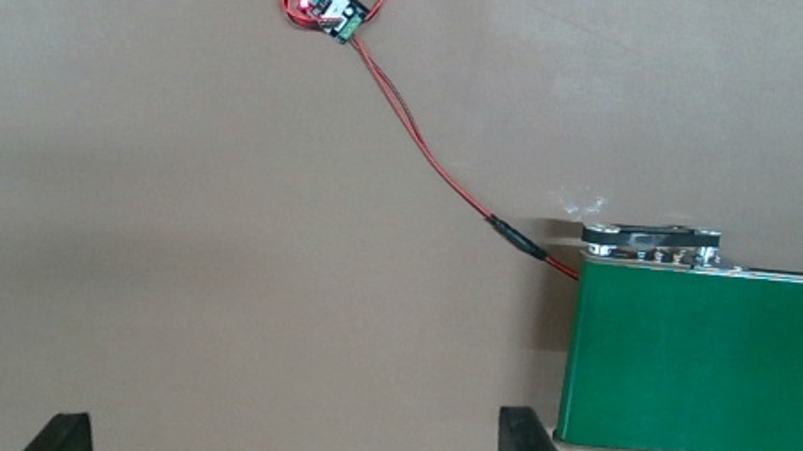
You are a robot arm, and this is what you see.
From the fingertips, the distance to the small circuit board seen at 327,2 comes to 430 mm.
